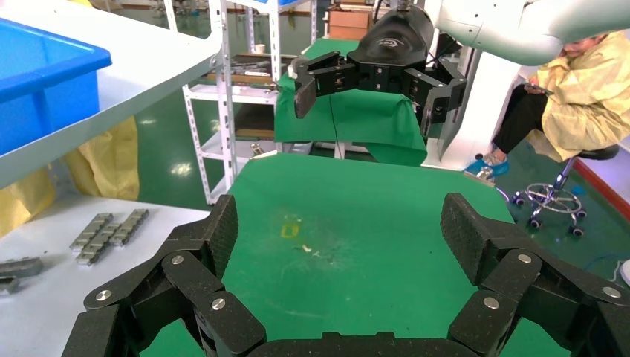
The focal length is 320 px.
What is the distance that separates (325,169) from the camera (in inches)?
31.35

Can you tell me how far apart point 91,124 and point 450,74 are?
0.35 meters

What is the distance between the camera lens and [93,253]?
671 millimetres

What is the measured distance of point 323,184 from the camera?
2.433 ft

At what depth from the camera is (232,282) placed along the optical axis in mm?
502

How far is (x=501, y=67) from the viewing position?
1750 millimetres

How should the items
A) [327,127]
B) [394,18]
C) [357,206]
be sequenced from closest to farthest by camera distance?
[394,18], [357,206], [327,127]

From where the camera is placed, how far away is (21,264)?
629 mm

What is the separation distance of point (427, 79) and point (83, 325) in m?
0.29

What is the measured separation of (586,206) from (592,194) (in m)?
0.24

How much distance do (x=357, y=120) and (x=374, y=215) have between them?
842mm

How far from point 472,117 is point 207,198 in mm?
1693

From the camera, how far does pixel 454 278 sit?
0.53 m

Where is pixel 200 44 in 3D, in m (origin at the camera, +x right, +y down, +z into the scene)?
(-0.202, -0.240, 0.562)

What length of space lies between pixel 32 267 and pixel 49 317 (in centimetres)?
13.6

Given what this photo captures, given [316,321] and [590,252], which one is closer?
[316,321]

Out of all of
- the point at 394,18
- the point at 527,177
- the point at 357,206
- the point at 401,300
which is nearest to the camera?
the point at 394,18

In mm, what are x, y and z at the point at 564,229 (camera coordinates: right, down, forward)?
(1704, 322, 2195)

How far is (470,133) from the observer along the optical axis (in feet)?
6.51

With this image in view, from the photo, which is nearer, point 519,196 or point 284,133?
point 284,133

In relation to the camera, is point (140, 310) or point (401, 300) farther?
point (401, 300)

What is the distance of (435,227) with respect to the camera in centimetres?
63.9

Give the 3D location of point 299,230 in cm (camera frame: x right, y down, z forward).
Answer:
(-3.0, 9.1, 60.9)
